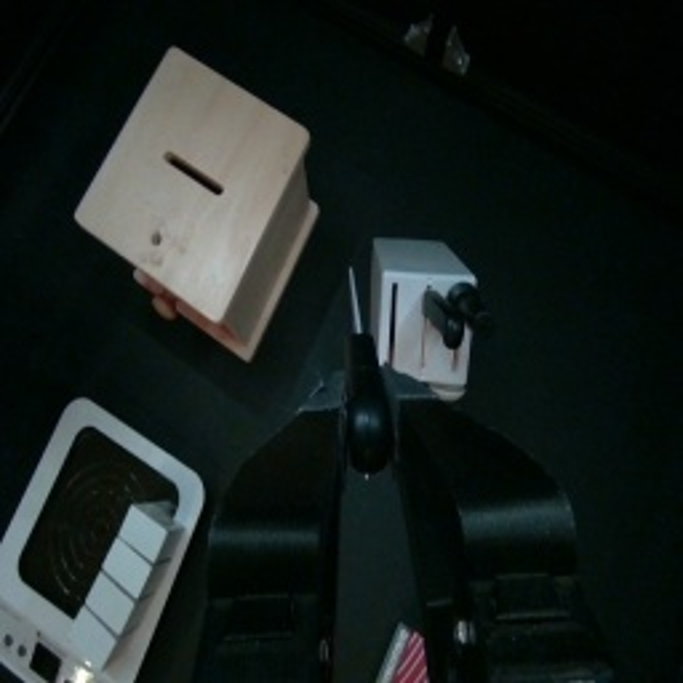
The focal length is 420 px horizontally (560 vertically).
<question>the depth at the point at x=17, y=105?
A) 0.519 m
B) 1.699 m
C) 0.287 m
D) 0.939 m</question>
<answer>A) 0.519 m</answer>
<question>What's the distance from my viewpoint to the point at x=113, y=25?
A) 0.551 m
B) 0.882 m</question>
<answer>A) 0.551 m</answer>
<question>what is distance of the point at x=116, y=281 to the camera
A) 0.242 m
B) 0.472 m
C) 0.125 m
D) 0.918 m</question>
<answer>B) 0.472 m</answer>
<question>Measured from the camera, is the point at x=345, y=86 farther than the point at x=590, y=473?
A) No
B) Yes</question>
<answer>B) Yes</answer>
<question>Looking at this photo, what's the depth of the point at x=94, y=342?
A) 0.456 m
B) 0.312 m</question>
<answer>A) 0.456 m</answer>
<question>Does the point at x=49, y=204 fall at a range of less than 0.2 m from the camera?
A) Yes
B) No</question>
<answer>B) No</answer>
